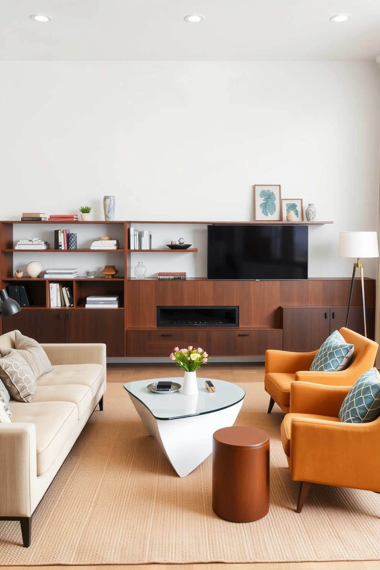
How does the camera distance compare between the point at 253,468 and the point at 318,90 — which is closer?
the point at 253,468

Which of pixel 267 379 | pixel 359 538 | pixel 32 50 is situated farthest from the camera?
pixel 32 50

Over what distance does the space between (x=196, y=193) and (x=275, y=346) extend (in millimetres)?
1929

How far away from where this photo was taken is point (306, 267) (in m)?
5.21

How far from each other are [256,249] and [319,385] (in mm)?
2450

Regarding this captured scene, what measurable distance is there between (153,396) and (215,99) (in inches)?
143

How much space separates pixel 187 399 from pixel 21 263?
3253 mm

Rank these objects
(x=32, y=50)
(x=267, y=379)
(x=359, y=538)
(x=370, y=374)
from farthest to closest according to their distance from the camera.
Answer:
(x=32, y=50), (x=267, y=379), (x=370, y=374), (x=359, y=538)

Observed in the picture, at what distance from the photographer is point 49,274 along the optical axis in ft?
17.0

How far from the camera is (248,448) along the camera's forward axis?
2297 mm

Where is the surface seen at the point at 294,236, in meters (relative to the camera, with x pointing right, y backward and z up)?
(1.15, -5.22, 0.54)

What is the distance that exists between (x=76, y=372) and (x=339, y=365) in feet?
6.40

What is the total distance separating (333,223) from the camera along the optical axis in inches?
213

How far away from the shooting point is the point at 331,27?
441 centimetres

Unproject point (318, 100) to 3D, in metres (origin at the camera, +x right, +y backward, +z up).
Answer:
(1.46, -5.34, 2.09)

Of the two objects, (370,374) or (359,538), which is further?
(370,374)

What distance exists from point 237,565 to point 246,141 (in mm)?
4384

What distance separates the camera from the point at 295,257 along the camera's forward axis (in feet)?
17.1

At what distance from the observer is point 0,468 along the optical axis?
2.10m

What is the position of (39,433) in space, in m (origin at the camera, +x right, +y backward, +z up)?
(-0.77, -2.40, -0.76)

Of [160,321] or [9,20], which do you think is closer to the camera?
[9,20]

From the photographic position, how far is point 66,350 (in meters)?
3.96

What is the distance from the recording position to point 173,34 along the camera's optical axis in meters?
4.54
